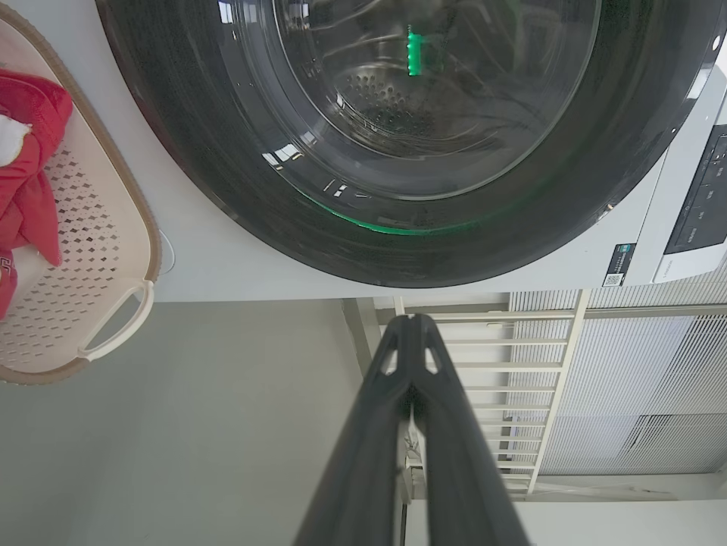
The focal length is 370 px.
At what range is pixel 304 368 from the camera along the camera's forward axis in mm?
1270

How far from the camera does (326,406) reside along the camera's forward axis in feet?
4.734

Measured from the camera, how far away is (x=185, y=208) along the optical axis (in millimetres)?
482

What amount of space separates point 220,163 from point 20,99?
0.178m

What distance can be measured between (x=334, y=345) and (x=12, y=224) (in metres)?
1.256

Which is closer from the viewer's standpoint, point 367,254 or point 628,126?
point 628,126

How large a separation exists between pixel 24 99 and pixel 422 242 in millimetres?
393

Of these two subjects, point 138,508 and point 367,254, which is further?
point 138,508

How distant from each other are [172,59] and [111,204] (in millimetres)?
216

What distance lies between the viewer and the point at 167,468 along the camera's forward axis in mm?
676

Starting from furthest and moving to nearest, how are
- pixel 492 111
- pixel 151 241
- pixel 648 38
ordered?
pixel 151 241
pixel 492 111
pixel 648 38

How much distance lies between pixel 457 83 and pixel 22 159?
0.402 m

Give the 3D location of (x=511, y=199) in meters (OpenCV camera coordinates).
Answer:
(0.153, -0.074, 0.363)

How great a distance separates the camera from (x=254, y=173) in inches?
15.18

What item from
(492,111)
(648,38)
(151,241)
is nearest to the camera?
(648,38)

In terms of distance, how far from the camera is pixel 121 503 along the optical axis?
0.579 m

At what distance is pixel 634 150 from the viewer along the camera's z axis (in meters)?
0.299

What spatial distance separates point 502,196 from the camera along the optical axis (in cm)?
36.7

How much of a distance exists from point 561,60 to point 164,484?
2.762ft

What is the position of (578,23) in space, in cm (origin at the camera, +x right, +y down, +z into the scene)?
(18.0, -21.0, 29.1)

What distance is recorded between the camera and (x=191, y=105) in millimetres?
355

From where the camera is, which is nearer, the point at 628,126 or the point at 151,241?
the point at 628,126

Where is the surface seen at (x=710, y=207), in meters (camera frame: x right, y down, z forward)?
(0.401, -0.078, 0.371)
